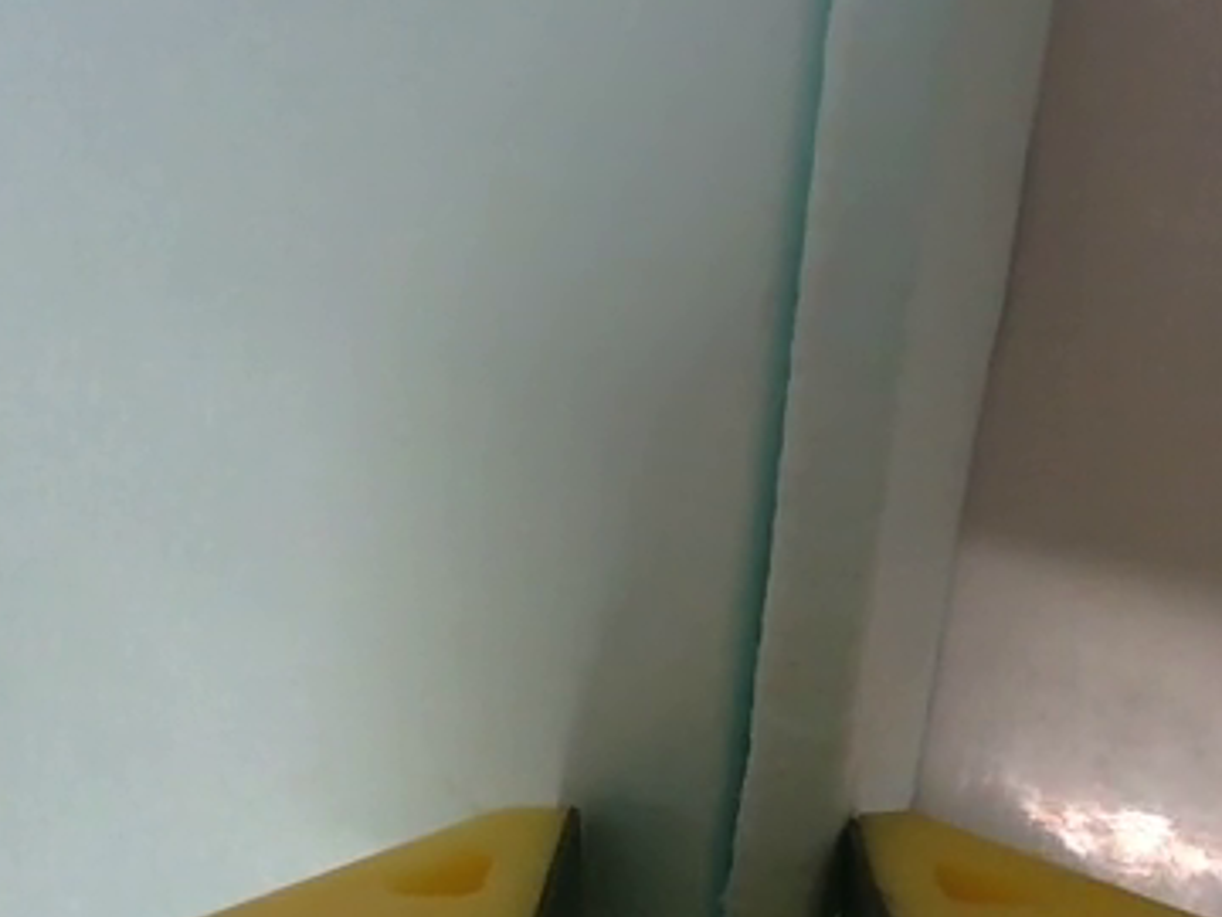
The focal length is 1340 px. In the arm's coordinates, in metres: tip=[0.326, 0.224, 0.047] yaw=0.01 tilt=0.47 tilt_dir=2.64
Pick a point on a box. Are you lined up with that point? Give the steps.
Box: pixel (310, 283)
Where the gripper would land: (718, 871)
Error right in the picture ≈ -0.032 m
Error up in the picture ≈ 0.040 m
Picture right, in the arm's axes = (cos(yaw), sin(yaw)) = (cos(0.01), sin(0.01)) = (1.000, 0.010)
Picture up, in the arm's axes = (-sin(yaw), cos(yaw)) = (-0.010, 1.000)
Move = error right * picture right + error up * picture up = -0.032 * (1.000, 0.010) + 0.040 * (-0.010, 1.000) = (-0.032, 0.040) m
Target = tip + move = (0.326, 0.224) + (-0.032, 0.040) = (0.294, 0.264) m
Length of the move = sqrt((-0.032)^2 + 0.040^2) = 0.051 m
Lined up (within 0.02 m)? 0.051 >= 0.02, so no
